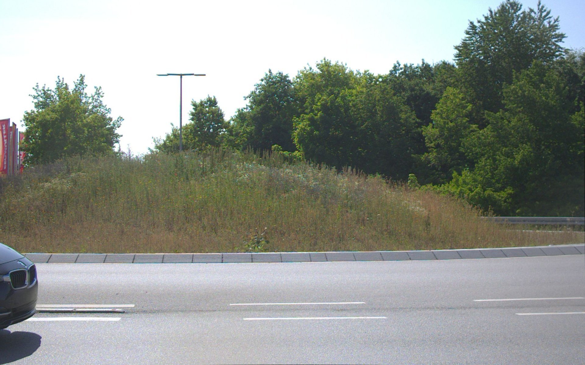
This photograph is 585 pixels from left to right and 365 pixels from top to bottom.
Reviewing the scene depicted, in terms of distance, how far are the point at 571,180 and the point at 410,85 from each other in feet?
82.6

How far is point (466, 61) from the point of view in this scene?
7393 cm

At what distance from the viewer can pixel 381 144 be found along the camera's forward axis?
71877mm

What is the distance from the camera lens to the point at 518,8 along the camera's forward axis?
7253 cm

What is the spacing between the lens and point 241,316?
36.4ft

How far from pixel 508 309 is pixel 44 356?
5.64 metres

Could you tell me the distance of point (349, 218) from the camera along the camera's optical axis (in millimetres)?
24605

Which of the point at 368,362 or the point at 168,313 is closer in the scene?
the point at 368,362

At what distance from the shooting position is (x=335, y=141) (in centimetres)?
6995

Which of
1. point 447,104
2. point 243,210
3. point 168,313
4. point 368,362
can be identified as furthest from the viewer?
point 447,104

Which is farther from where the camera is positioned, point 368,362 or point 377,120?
point 377,120

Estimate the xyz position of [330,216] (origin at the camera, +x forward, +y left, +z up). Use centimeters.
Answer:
(2458, -94, -87)

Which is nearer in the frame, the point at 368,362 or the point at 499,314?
the point at 368,362

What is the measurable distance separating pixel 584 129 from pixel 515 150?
3.70m

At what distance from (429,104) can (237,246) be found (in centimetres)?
5232

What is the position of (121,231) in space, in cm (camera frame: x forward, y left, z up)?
(2467, 400, -122)

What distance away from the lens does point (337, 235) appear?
2341 cm

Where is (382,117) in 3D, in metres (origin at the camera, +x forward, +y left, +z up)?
(72.43, -6.41, 4.21)

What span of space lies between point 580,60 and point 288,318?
69.4 meters

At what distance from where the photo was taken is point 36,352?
8.74 metres

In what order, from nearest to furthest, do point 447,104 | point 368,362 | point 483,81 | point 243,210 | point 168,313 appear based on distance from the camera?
point 368,362
point 168,313
point 243,210
point 447,104
point 483,81

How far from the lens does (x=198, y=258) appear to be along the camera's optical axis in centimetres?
1821

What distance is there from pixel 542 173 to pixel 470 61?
75.4 feet
